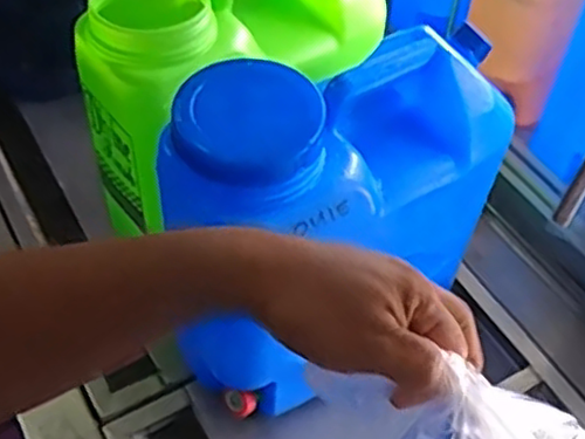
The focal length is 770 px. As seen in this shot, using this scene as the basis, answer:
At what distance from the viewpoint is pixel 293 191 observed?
0.63 m

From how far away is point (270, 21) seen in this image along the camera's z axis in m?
0.90

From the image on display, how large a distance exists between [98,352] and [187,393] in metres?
0.62

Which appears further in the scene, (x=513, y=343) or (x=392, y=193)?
(x=513, y=343)

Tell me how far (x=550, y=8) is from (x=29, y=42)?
2.815ft

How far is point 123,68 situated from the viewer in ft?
2.44

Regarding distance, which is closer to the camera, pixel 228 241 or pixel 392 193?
pixel 228 241

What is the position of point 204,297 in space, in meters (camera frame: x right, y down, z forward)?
(-0.042, 0.038, 0.368)

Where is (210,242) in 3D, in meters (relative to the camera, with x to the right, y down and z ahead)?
(-0.039, 0.011, 0.366)

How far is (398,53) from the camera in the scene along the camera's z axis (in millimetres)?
688

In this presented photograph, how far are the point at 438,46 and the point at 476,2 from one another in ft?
1.86

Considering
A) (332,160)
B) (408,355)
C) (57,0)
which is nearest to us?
(408,355)

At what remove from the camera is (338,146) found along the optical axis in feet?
2.20

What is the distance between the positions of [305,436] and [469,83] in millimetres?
460

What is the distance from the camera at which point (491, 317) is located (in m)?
1.02

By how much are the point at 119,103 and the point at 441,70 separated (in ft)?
1.07

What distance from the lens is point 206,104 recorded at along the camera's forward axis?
0.62 m

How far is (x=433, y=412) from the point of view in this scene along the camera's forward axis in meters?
0.38

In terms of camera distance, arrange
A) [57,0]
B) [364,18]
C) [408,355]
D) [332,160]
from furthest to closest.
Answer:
[57,0], [364,18], [332,160], [408,355]

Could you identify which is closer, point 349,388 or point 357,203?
point 357,203

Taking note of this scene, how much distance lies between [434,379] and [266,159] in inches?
11.31

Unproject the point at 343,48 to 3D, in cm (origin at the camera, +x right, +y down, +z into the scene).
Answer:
(5.8, -19.4, 87.4)

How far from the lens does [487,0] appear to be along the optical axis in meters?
1.18
